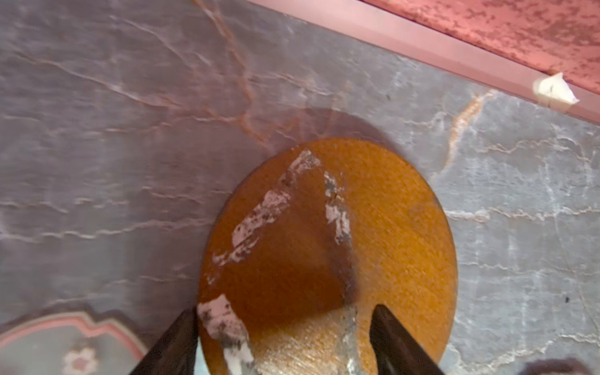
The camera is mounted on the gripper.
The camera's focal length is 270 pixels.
camera to the spot at pixel column 59, row 113 distance pls
Answer in inches. Roughly is fine. Say it as you would aloud.
Answer:
three inches
Of the spot at pixel column 487, row 370 and the spot at pixel column 229, row 56, is the latter farther from the camera?
Answer:
no
Guess how far the spot at pixel column 289, row 315 is from the lens. Answer in inches. Roughly is fine. Say it as you would aloud.
Answer:
four inches
Range to the spot at pixel column 66, row 131 in inches? Roughly is fine. Say it as you would aloud.
Answer:
three inches
